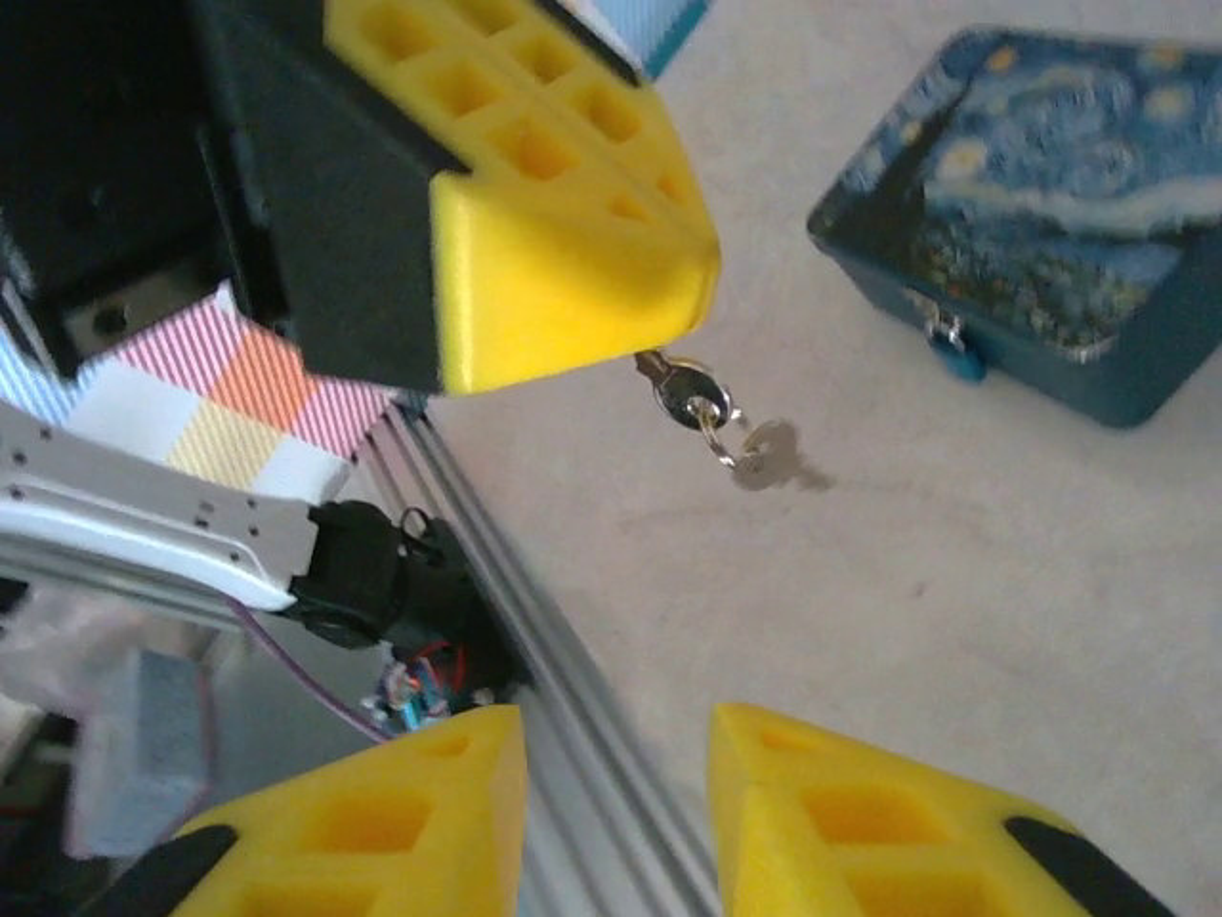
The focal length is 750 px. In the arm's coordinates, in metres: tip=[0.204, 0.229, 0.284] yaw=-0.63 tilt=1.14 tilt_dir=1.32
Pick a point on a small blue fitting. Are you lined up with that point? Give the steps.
Small blue fitting: pixel (949, 348)
Where the gripper would land if lowered straight down: (1094, 853)
Gap right in the image ≈ 0.010 m (measured in the arm's xy plane; from this camera angle, the point appears left of the landing spot)
Gap up in the image ≈ 0.217 m
Image right, in the arm's axes = (cos(yaw), sin(yaw)) = (cos(-0.63), sin(-0.63)) = (0.808, -0.589)
Image up, in the arm's axes = (-sin(yaw), cos(yaw)) = (0.589, 0.808)
Move = gap right · image right + gap up · image up = 0.010 · (0.808, -0.589) + 0.217 · (0.589, 0.808) = (0.136, 0.169) m
Target = tip + move = (0.204, 0.229) + (0.136, 0.169) = (0.340, 0.398) m
Length of the move = √(0.136² + 0.169²) = 0.217 m
Lined up (within 0.02 m)? 0.217 ≥ 0.02, so no
